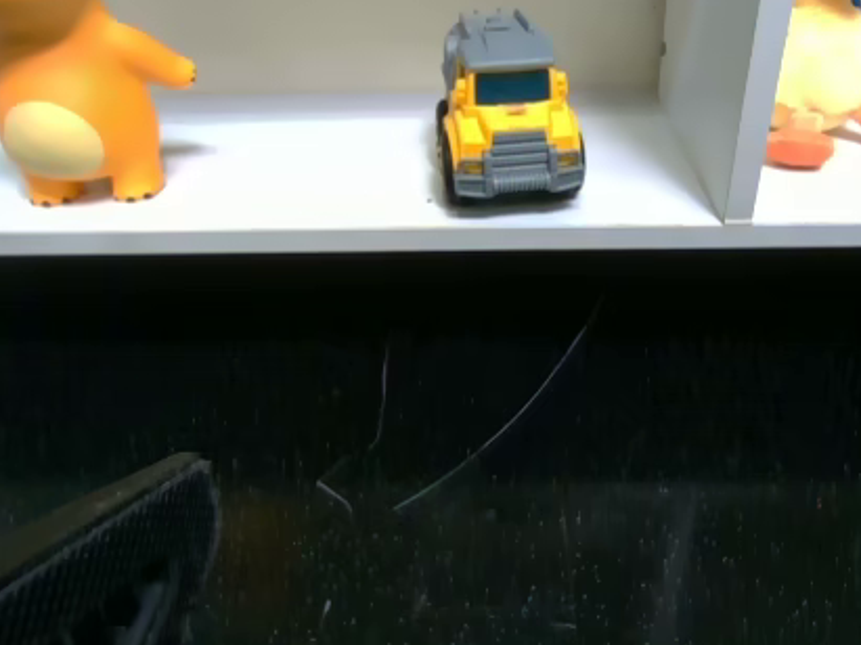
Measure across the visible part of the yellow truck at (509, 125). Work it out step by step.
Actual size ≈ 8.4 cm
Endpoints: (503, 12), (513, 194)
Size in pixels = sqrt((513 - 503)^2 + (194 - 12)^2) = 182 px
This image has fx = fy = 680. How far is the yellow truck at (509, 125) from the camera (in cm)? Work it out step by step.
Depth = focal length * actual size / size in pixels = 680 * 8.4 / 182 = 31.4 cm
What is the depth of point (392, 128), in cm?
39.8
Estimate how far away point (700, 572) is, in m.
0.255
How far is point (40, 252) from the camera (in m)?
0.310
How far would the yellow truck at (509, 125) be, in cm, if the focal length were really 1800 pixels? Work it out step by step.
Depth = focal length * actual size / size in pixels = 1800 * 8.4 / 182 = 83.1 cm
